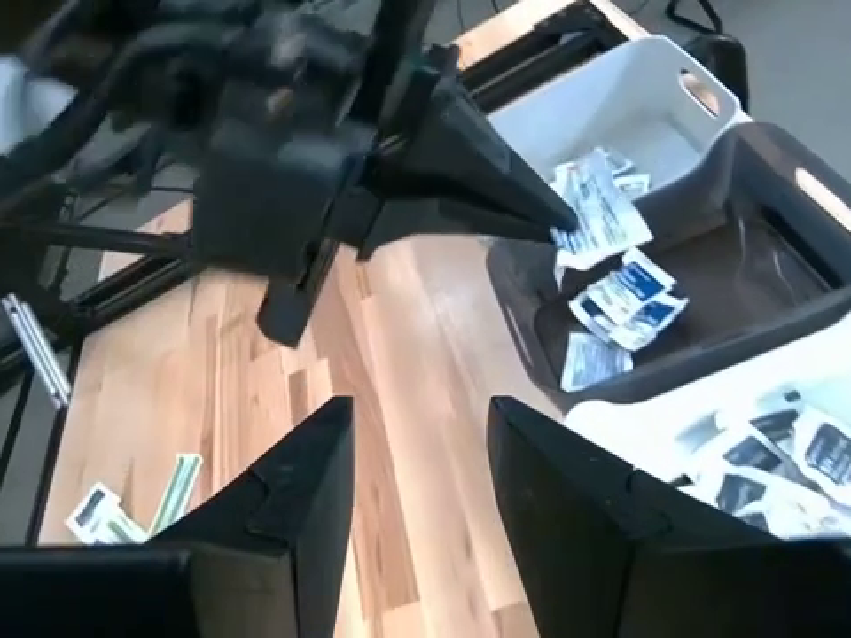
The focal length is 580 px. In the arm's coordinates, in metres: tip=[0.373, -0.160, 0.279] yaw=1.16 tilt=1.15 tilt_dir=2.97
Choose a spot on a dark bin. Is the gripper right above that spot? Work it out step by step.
Dark bin: pixel (789, 266)
Spot straight below the gripper: below the picture
Error right in the picture: about 0.157 m
Error up in the picture: about 0.218 m
Picture right, in the arm's axes = (cos(yaw), sin(yaw)) = (cos(1.16), sin(1.16)) = (0.399, 0.917)
Picture up, in the arm's axes = (-sin(yaw), cos(yaw)) = (-0.917, 0.399)
Move = error right * picture right + error up * picture up = 0.157 * (0.399, 0.917) + 0.218 * (-0.917, 0.399) = (-0.137, 0.231) m
Target = tip + move = (0.373, -0.160) + (-0.137, 0.231) = (0.236, 0.071) m
Length of the move = sqrt((-0.137)^2 + 0.231^2) = 0.269 m
Lined up (within 0.02 m)? 0.269 >= 0.02, so no
